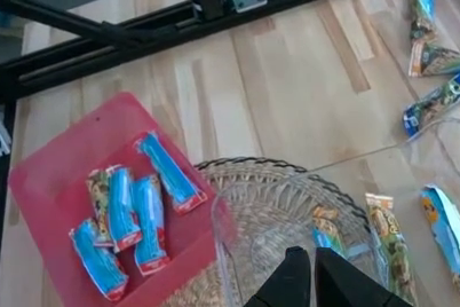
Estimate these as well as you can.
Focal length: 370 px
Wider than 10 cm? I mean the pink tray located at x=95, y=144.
yes
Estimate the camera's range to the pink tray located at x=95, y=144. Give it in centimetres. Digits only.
50.4
